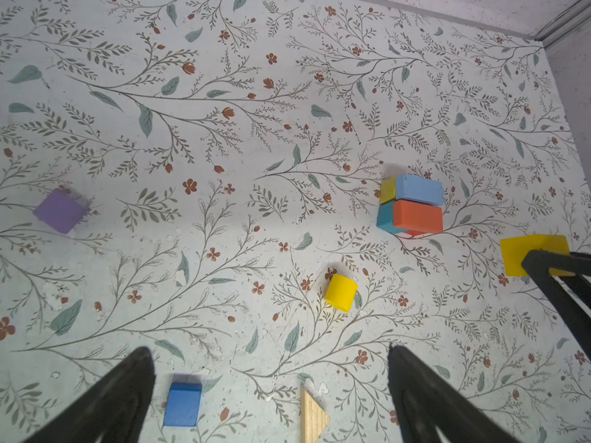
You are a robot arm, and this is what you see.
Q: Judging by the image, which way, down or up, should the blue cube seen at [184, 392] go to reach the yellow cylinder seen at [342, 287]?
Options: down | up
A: up
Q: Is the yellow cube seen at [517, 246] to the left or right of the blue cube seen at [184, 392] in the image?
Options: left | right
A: right
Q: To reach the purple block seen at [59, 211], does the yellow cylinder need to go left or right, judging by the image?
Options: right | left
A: left
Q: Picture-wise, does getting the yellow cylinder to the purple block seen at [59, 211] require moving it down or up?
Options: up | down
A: up
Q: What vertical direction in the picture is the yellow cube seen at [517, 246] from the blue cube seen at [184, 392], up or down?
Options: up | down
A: up
